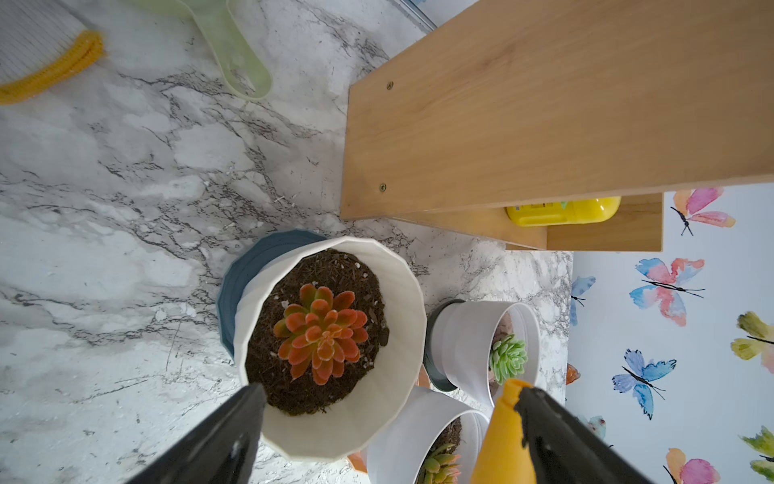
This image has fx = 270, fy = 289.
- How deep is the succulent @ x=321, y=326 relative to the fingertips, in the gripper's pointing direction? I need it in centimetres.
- I'd say 8.4 cm.
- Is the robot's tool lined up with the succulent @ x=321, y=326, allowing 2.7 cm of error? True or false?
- false
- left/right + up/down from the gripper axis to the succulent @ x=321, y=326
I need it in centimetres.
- It's 4.9 cm to the left and 4.5 cm down.
